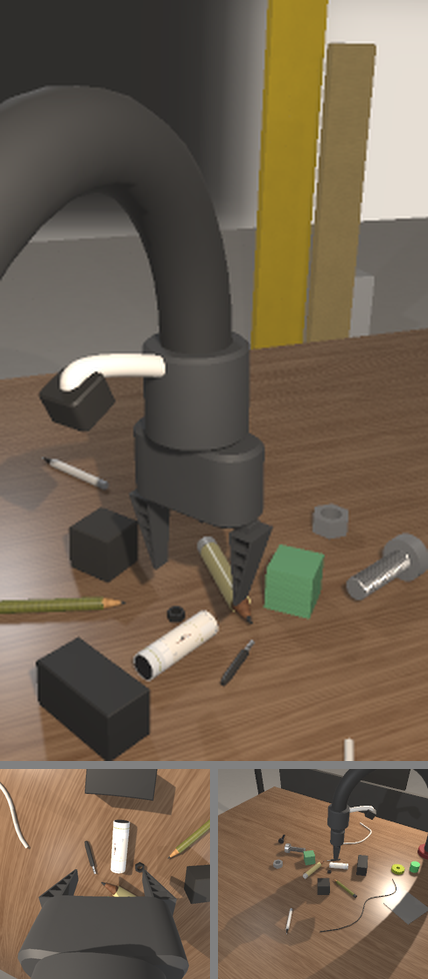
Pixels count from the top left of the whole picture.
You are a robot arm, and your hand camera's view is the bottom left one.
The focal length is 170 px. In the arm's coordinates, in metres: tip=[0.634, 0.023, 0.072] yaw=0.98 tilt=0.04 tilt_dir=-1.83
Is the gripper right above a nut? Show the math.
Nut: pixel (137, 865)
Where the gripper would land: (112, 857)
Offset right in the image ≈ 0.035 m
Offset up in the image ≈ -0.016 m
Image right, in the arm's axes = (cos(yaw), sin(yaw)) = (cos(0.98), sin(0.98)) = (0.557, 0.830)
Image up, in the arm's axes = (-sin(yaw), cos(yaw)) = (-0.830, 0.557)
Move = offset right × image right + offset up × image up = 0.035 × (0.557, 0.830) + (-0.016) × (-0.830, 0.557) = (0.033, 0.020) m
Target = tip + move = (0.634, 0.023) + (0.033, 0.020) = (0.667, 0.043) m
Length of the move = √(0.033² + 0.020²) = 0.039 m
Lined up (within 0.02 m)? 0.039 ≥ 0.02, so no
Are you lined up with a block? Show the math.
Block: pixel (120, 780)
Where the gripper would land: (112, 857)
Offset right in the image ≈ 0.010 m
Offset up in the image ≈ 0.100 m
Image right, in the arm's axes = (cos(yaw), sin(yaw)) = (cos(0.98), sin(0.98)) = (0.557, 0.830)
Image up, in the arm's axes = (-sin(yaw), cos(yaw)) = (-0.830, 0.557)
Move = offset right × image right + offset up × image up = 0.010 × (0.557, 0.830) + 0.100 × (-0.830, 0.557) = (-0.077, 0.064) m
Target = tip + move = (0.634, 0.023) + (-0.077, 0.064) = (0.557, 0.087) m
Length of the move = √((-0.077)² + 0.064²) = 0.100 m
Lined up (within 0.02 m)? 0.100 ≥ 0.02, so no
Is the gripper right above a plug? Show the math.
Plug: pixel (90, 856)
Where the gripper would land: (112, 857)
Offset right in the image ≈ -0.033 m
Offset up in the image ≈ -0.003 m
Image right, in the arm's axes = (cos(yaw), sin(yaw)) = (cos(0.98), sin(0.98)) = (0.557, 0.830)
Image up, in the arm's axes = (-sin(yaw), cos(yaw)) = (-0.830, 0.557)
Move = offset right × image right + offset up × image up = -0.033 × (0.557, 0.830) + (-0.003) × (-0.830, 0.557) = (-0.016, -0.029) m
Target = tip + move = (0.634, 0.023) + (-0.016, -0.029) = (0.618, -0.006) m
Length of the move = √((-0.016)² + (-0.029)²) = 0.033 m
Lined up (within 0.02 m)? 0.033 ≥ 0.02, so no
